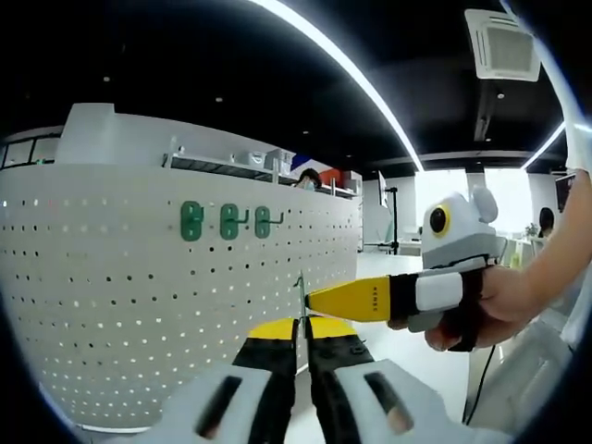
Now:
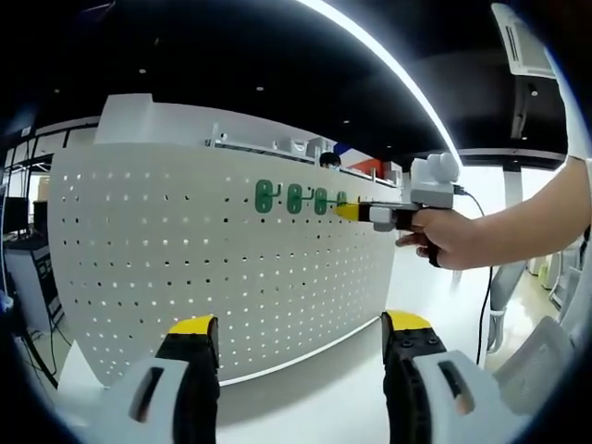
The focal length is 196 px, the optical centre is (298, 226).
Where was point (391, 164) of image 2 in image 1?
[351, 173]
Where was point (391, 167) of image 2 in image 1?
[351, 176]
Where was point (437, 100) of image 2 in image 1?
[399, 107]
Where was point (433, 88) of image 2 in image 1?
[395, 96]
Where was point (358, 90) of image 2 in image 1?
[318, 100]
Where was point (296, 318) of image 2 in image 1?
hidden
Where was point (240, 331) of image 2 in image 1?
[186, 373]
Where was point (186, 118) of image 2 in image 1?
[145, 131]
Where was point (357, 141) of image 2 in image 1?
[317, 151]
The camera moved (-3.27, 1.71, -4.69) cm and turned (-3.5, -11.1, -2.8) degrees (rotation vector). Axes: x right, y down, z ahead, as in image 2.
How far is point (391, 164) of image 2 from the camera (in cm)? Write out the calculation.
Match in image 1: (351, 173)
Lens distortion: too large to triangulate
Depth by eye ≈ 422.3 cm
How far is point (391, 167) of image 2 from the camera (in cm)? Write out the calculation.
Match in image 1: (351, 176)
Lens distortion: too large to triangulate
Depth by eye ≈ 421.1 cm
